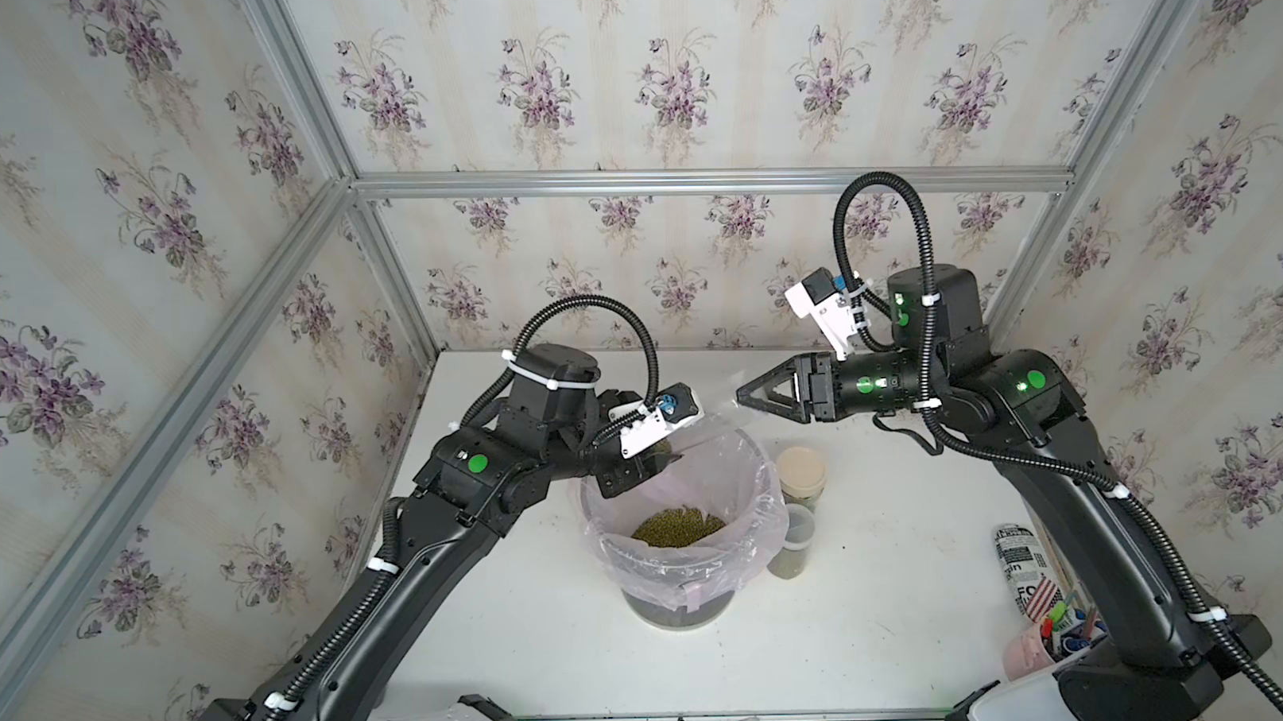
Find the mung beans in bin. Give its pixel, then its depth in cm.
(674, 528), 93.3 cm
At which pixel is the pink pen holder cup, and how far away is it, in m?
(1028, 648), 0.762 m
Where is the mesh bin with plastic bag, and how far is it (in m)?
(680, 546), 0.661 m
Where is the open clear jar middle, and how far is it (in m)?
(790, 563), 0.921 m
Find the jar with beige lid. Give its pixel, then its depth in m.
(803, 479), 0.856 m
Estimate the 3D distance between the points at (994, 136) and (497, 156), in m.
0.811
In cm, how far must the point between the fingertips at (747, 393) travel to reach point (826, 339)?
10.6
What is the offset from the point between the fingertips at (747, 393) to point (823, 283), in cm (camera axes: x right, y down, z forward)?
6.8, -10.5, -5.5
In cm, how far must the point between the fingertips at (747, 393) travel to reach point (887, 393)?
14.4
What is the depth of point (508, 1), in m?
0.798
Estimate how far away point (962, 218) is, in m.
1.062
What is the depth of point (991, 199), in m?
1.033
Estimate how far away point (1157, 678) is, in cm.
39.8
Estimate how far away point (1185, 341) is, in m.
0.800
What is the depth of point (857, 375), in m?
0.539
